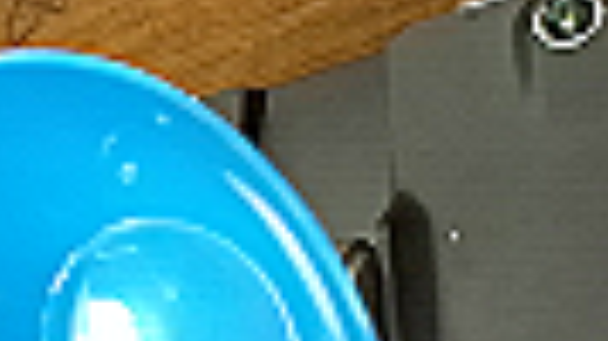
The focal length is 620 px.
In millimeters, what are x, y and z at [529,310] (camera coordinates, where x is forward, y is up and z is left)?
(488, -109, -174)

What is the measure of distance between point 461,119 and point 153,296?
17.25 inches

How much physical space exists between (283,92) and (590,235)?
443 millimetres

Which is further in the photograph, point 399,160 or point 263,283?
point 399,160

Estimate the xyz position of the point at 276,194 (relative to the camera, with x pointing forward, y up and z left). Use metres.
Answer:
(0.142, -0.005, 0.006)

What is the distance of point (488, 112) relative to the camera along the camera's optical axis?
0.563m

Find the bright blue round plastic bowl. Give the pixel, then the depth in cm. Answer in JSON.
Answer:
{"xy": [58, 296], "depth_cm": 19.9}

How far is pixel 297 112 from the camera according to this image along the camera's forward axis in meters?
0.780

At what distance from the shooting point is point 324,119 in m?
0.736

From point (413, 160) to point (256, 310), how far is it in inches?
16.86

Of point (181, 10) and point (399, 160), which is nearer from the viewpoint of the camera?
point (399, 160)

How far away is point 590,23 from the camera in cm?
54.1

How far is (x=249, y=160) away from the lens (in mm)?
144

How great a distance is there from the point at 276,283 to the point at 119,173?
0.057m

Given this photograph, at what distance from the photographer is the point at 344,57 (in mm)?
834

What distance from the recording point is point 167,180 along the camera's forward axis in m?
0.173

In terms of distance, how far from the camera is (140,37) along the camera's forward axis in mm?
1011

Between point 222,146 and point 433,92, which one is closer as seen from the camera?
point 222,146
